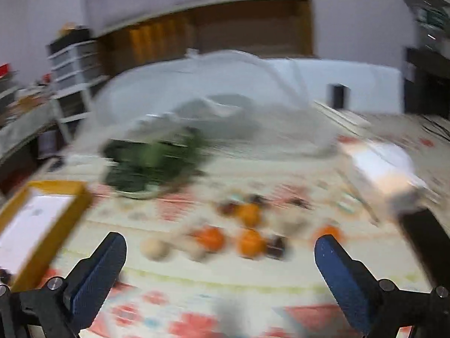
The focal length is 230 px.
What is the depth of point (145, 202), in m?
0.385
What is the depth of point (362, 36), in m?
1.047
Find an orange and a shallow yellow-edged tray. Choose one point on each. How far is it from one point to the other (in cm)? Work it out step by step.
Orange: pixel (251, 243), depth ≈ 25.7 cm
Shallow yellow-edged tray: pixel (43, 257), depth ≈ 25.9 cm
Offset across the image ≈ 31.4 cm
Depth offset = 25.9 − 25.7 = 0.2 cm
Distance = √(offset across the image² + depth offset²) = √(31.4² + 0.2²) = 31.4 cm
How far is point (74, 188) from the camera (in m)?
0.406
